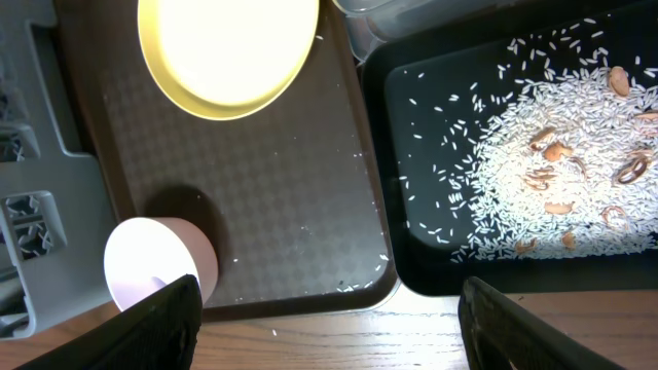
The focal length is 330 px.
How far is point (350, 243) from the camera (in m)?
0.301
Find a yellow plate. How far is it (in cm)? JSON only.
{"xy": [227, 46], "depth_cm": 31.1}
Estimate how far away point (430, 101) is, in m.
0.263
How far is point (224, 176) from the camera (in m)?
0.334
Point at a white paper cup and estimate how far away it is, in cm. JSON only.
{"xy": [158, 248], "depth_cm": 35.9}
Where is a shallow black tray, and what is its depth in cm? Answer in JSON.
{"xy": [458, 51], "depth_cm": 25.1}
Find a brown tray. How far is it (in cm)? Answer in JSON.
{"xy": [265, 176], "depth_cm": 31.9}
